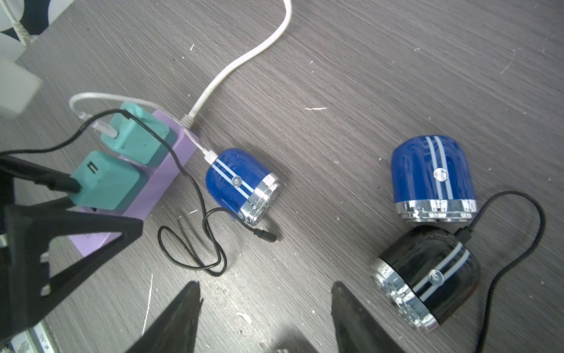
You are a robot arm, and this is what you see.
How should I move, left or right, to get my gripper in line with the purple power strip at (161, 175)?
It's left for the purple power strip at (161, 175).

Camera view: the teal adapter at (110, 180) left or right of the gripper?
Confirmed: left.

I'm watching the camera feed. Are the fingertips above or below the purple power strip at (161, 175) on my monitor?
In the camera image, the fingertips are below the purple power strip at (161, 175).

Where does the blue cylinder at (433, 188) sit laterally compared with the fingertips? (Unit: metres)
Maybe 0.127 m right.

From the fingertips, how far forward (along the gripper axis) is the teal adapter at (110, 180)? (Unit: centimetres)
Around 8.9 cm forward.

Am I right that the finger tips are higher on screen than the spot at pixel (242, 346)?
Yes.

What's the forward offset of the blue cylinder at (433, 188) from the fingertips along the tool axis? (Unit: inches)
Around 3.0 in forward.

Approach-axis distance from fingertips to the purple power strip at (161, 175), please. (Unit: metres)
About 0.129 m along the axis.

